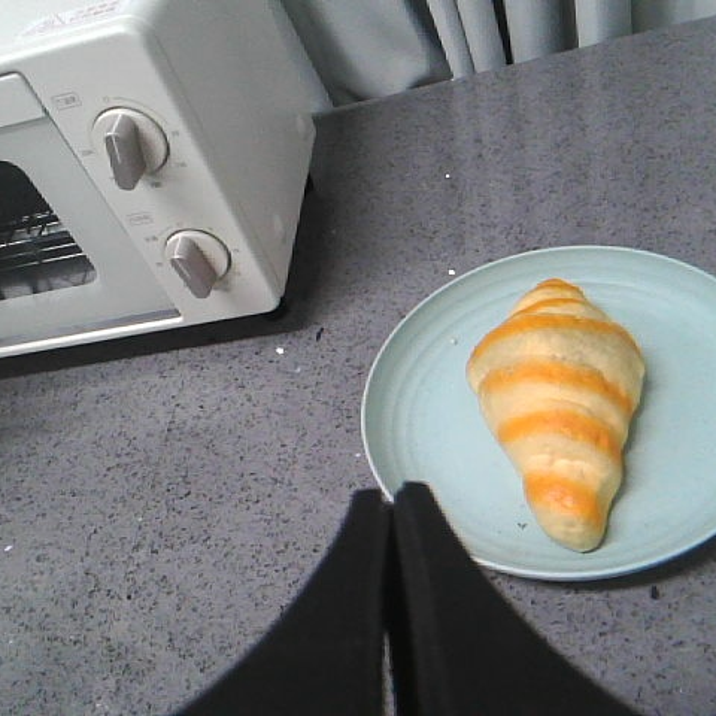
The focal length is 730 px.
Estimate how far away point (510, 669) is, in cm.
6.7
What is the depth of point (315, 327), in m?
0.47
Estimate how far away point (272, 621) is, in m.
0.33
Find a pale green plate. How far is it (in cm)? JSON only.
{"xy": [707, 449], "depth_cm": 33.1}
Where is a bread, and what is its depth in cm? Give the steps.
Pixel: (558, 404)
Endpoints: (503, 448), (644, 375)
Size in the image = √((644 - 503)² + (448 - 375)²) = 159 px
Real size ≈ 7.5 cm
Depth = focal length × real size / size in the image = 730 × 7.5 / 159 = 34.4 cm
